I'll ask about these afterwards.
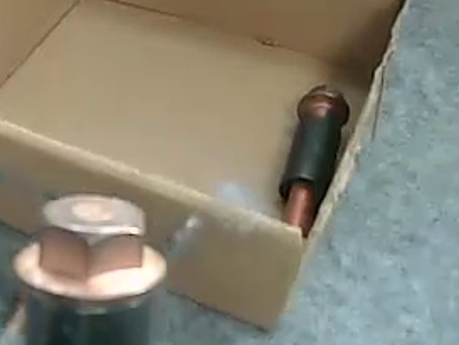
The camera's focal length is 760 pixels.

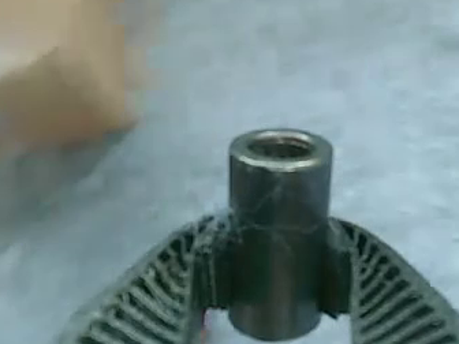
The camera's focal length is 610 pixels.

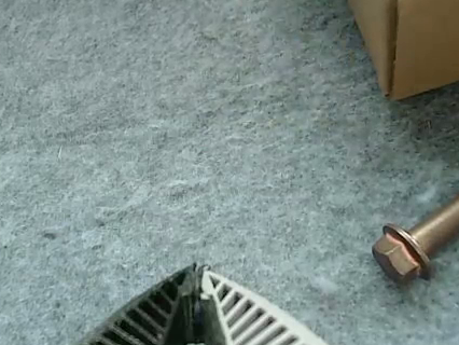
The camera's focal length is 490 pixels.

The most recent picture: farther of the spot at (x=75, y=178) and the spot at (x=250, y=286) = spot at (x=75, y=178)
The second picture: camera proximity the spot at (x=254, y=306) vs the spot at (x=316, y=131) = spot at (x=254, y=306)
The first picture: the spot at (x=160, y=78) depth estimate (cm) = 33.8
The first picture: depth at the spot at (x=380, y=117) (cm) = 33.3
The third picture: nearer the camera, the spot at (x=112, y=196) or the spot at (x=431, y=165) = spot at (x=431, y=165)
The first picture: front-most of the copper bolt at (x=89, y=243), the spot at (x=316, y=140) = copper bolt at (x=89, y=243)
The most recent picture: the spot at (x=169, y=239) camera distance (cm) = 18.5
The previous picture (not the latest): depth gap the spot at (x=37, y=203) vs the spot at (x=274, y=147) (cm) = 11.3
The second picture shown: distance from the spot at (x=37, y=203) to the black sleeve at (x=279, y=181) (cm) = 14.7
